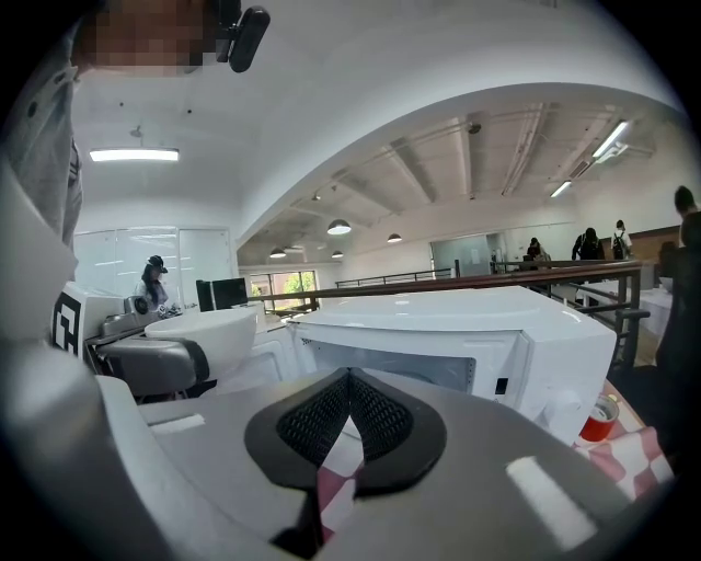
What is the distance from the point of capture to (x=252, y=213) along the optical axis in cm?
234.2

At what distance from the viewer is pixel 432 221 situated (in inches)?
180.60

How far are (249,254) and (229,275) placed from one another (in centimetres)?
167.7

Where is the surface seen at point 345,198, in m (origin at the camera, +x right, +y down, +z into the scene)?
(-0.130, -2.137, 4.011)

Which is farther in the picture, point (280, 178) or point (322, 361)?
point (280, 178)

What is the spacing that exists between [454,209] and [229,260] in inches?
227.26

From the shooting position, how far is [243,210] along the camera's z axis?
2.617m

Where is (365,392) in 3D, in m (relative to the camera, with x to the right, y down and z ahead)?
(0.009, 0.067, 0.088)

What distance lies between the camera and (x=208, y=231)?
2378mm

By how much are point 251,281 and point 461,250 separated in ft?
20.034

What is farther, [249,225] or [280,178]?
[249,225]

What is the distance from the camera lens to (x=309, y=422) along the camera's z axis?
0.223 feet

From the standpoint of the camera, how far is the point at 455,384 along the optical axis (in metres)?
0.297

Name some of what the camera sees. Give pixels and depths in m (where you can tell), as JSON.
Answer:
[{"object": "microwave", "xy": [460, 339], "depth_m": 0.147}, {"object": "bowl", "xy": [203, 329]}, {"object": "red cup", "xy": [596, 421]}]

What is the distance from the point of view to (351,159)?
1293 millimetres

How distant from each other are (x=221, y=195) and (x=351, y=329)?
3774 millimetres

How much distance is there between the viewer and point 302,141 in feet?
4.856

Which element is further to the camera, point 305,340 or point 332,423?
point 305,340
